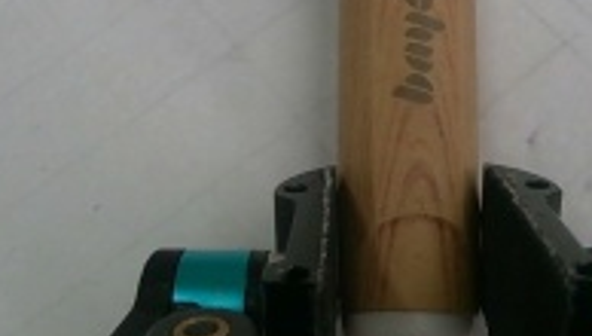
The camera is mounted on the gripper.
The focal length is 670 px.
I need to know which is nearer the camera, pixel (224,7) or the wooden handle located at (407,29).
wooden handle located at (407,29)

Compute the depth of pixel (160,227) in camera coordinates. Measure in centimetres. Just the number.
11.7

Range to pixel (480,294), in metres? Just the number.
0.087

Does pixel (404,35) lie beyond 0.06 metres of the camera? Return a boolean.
true

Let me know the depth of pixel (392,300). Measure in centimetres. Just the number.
8.3

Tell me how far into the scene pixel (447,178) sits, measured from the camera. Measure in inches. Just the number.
3.4

